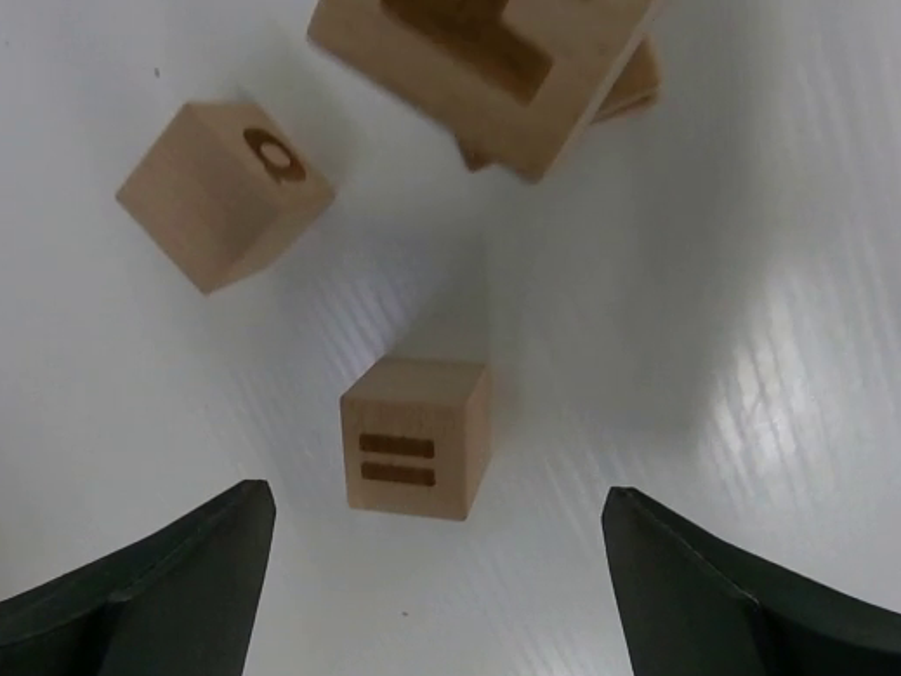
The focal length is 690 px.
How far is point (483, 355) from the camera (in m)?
0.175
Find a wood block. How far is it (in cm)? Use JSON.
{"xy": [221, 192], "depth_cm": 14.4}
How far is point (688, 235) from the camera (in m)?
0.152
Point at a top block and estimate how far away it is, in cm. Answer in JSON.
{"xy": [511, 61], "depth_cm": 6.8}
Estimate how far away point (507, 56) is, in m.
0.068
